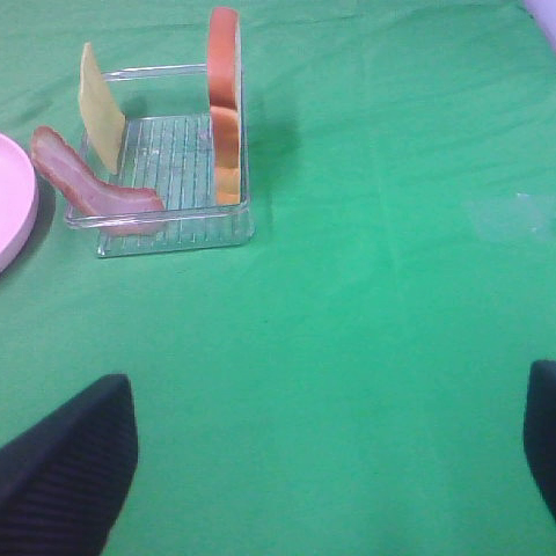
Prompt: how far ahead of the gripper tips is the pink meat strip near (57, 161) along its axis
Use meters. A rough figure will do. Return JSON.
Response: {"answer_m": 0.31}

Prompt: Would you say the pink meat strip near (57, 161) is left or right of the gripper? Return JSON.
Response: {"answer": "left"}

